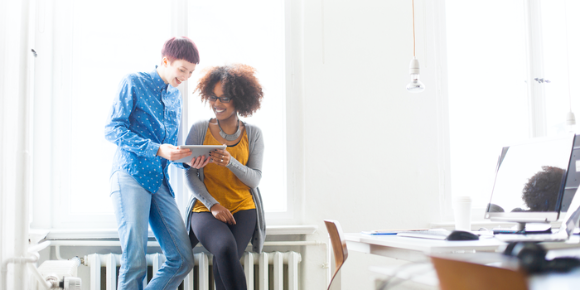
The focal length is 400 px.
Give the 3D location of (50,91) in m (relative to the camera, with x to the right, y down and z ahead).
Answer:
(-1.42, -0.32, 2.39)

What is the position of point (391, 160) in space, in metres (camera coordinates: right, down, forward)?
(0.67, 0.10, 2.68)

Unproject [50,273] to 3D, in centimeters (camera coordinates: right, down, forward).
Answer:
(-111, 59, 187)

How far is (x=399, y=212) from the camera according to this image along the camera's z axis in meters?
2.65

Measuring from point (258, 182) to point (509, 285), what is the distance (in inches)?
75.9

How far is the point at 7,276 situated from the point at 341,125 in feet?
6.22

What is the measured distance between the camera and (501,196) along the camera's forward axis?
5.13 ft

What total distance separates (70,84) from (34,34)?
342mm

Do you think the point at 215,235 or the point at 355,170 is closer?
the point at 215,235

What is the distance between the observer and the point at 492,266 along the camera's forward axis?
1.44ft

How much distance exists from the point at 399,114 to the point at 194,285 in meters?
1.69

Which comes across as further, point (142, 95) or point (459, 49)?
point (459, 49)

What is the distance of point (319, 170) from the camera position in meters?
2.58

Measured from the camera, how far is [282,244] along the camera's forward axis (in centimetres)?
243

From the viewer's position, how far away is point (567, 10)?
3.06 metres

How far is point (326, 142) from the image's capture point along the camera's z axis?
8.55ft

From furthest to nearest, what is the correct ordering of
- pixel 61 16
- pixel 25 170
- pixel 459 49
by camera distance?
pixel 459 49, pixel 61 16, pixel 25 170

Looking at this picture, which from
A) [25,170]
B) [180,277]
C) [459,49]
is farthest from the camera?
[459,49]

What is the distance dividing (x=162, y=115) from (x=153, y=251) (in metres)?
0.81

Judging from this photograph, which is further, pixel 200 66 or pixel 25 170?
pixel 200 66

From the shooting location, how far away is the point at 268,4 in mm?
2729

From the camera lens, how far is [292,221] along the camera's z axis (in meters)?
2.58

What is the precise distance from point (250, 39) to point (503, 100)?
6.17 ft
